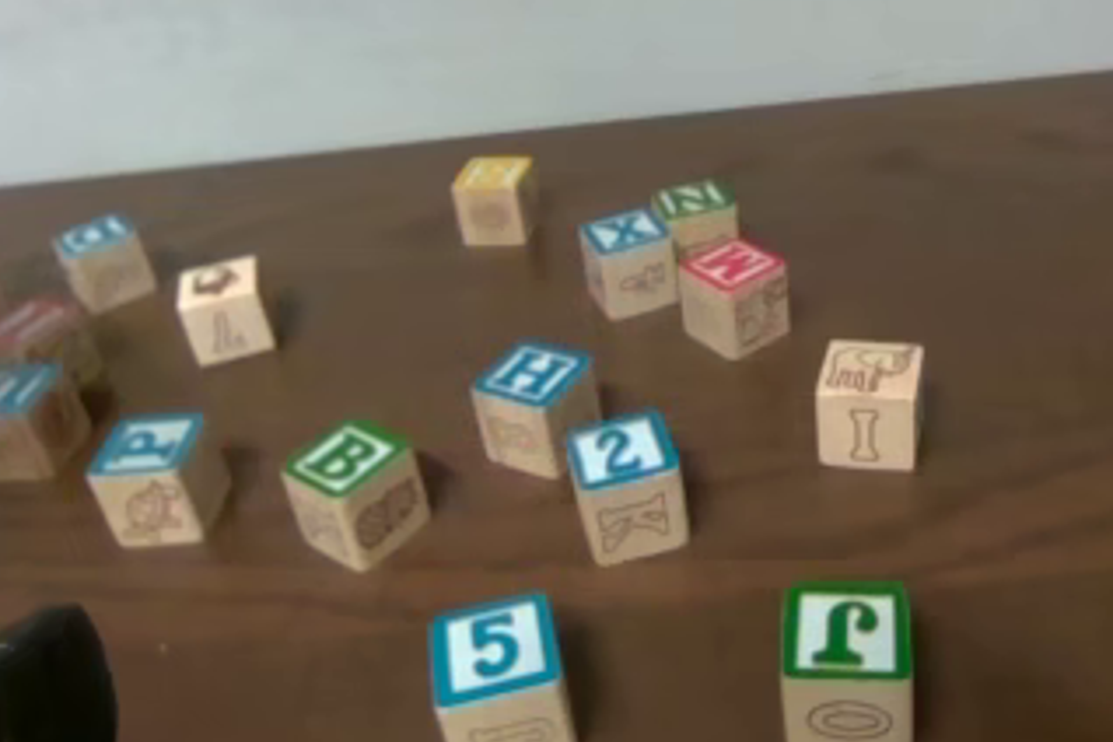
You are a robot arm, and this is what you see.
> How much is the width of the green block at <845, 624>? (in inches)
1.1 inches
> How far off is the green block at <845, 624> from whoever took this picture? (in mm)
271 millimeters
